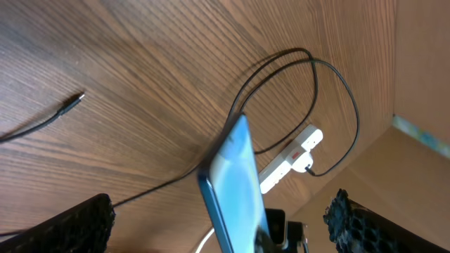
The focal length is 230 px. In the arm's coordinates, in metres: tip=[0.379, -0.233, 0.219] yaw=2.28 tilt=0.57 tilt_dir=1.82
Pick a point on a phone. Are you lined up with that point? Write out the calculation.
Phone: pixel (228, 181)
Going straight down, the gripper lands at: (202, 173)
Offset right in the image ≈ 0.017 m
Offset up in the image ≈ -0.022 m
Image right, in the arm's axes = (cos(yaw), sin(yaw)) = (cos(2.28), sin(2.28)) = (-0.651, 0.759)
Image up, in the arm's axes = (-sin(yaw), cos(yaw)) = (-0.759, -0.651)
Move = offset right * image right + offset up * image up = 0.017 * (-0.651, 0.759) + (-0.022) * (-0.759, -0.651) = (0.006, 0.027) m
New position = tip + move = (0.379, -0.233) + (0.006, 0.027) = (0.385, -0.206) m
Length of the move = sqrt(0.006^2 + 0.027^2) = 0.028 m
Lined up (within 0.02 m)? 0.028 >= 0.02, so no
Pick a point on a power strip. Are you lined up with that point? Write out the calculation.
Power strip: pixel (294, 158)
Going straight down, the gripper lands at: (202, 173)
Offset right in the image ≈ 0.277 m
Offset up in the image ≈ -0.289 m (measured in the arm's xy plane; from this camera angle, the point appears above the landing spot)
Image right, in the arm's axes = (cos(yaw), sin(yaw)) = (cos(2.28), sin(2.28)) = (-0.651, 0.759)
Image up, in the arm's axes = (-sin(yaw), cos(yaw)) = (-0.759, -0.651)
Move = offset right * image right + offset up * image up = 0.277 * (-0.651, 0.759) + (-0.289) * (-0.759, -0.651) = (0.039, 0.398) m
New position = tip + move = (0.379, -0.233) + (0.039, 0.398) = (0.418, 0.165) m
Length of the move = sqrt(0.039^2 + 0.398^2) = 0.400 m
Lined up (within 0.02 m)? 0.400 >= 0.02, so no
